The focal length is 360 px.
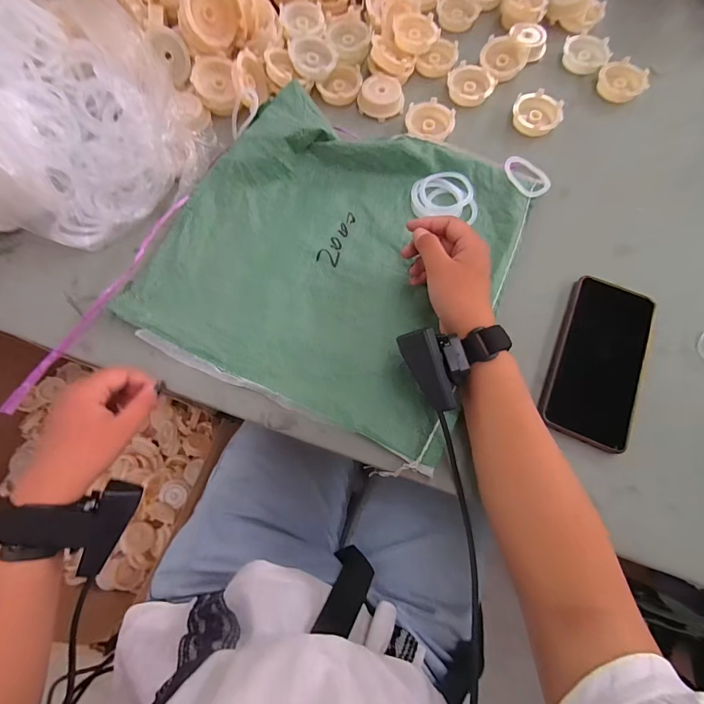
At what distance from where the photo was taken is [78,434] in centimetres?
27.8

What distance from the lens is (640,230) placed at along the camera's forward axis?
405 mm

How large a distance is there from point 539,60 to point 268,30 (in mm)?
351

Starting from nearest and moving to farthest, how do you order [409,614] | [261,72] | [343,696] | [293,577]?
1. [343,696]
2. [293,577]
3. [409,614]
4. [261,72]

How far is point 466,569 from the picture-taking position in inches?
15.86

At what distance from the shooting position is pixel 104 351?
1.159 feet

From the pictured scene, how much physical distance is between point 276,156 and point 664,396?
47.6 centimetres

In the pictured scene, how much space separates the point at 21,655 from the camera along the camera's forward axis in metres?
0.250

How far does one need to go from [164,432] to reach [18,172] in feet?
1.886

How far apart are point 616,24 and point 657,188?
0.846 ft

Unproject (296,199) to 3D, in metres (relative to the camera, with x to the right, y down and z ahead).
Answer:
(-0.063, -0.174, 0.407)

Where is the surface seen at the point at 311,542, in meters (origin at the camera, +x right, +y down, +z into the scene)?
(-0.046, 0.215, 0.404)

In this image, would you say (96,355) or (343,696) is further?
(96,355)

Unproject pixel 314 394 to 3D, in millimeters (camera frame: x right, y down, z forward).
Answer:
(-35, 39, 333)

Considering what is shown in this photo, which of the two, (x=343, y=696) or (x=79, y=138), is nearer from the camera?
(x=343, y=696)

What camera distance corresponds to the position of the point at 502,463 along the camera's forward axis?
283mm

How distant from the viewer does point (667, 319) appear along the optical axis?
1.237ft

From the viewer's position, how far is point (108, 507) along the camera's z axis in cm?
29.4

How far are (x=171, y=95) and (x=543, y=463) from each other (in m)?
0.530

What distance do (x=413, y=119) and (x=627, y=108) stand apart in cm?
28.0

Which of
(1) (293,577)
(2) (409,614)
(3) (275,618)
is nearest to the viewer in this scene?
(3) (275,618)

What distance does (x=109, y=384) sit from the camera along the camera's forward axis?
299mm

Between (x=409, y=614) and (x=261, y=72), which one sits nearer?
(x=409, y=614)
